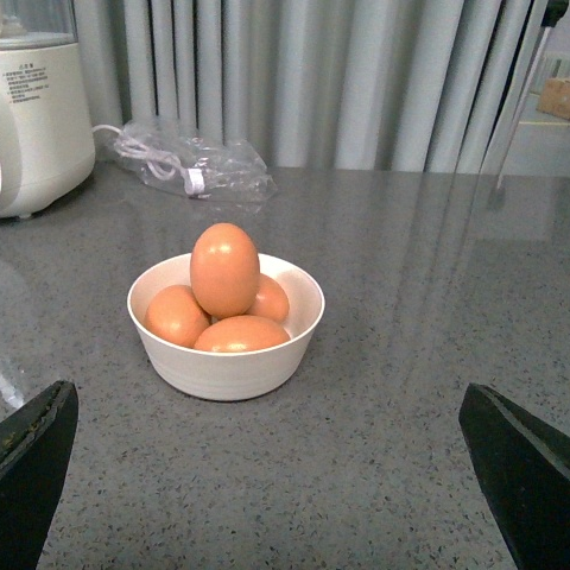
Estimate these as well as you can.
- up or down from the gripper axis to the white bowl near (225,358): down
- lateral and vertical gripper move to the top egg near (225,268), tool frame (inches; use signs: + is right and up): (-0.3, -2.1)
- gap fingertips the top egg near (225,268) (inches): 6.8
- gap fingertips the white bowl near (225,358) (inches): 5.5
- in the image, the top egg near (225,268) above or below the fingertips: above
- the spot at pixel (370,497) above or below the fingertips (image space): below
